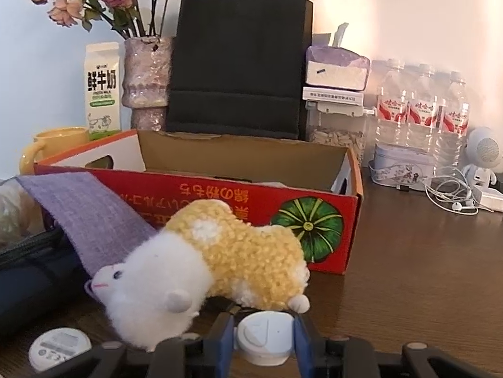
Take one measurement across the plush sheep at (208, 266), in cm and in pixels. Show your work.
Real size ≈ 13.4 cm
Edge pixels: (94, 294), (300, 244)
Apparent size = √((300 − 94)² + (294 − 244)²) = 212 px
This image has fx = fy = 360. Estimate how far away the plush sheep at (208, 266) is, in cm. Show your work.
Depth = focal length × real size / apparent size = 360 × 13.4 / 212 = 22.8 cm
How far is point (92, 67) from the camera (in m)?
0.589
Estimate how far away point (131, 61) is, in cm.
61.9
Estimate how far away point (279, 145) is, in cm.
49.1
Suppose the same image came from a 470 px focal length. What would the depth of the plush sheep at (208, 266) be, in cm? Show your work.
Depth = focal length × real size / apparent size = 470 × 13.4 / 212 = 29.7 cm
